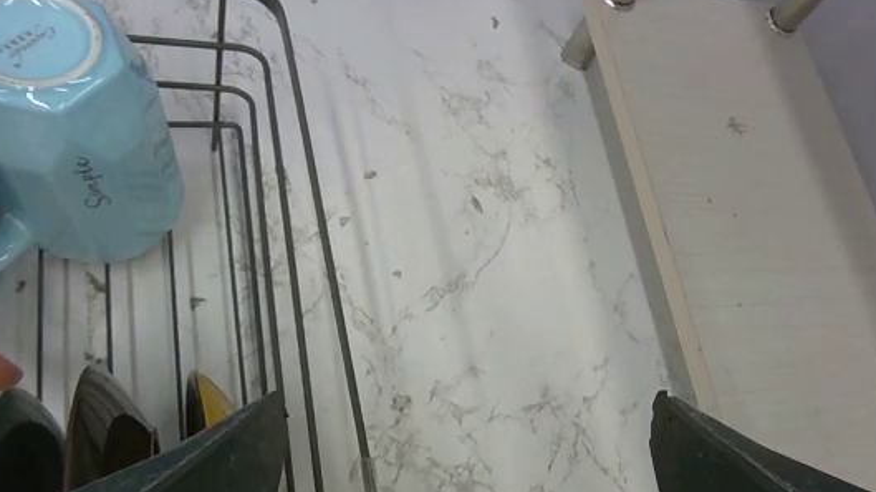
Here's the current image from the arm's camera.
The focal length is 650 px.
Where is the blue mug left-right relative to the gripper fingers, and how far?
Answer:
150 millimetres to the left
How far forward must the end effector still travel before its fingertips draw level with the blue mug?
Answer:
about 134 millimetres
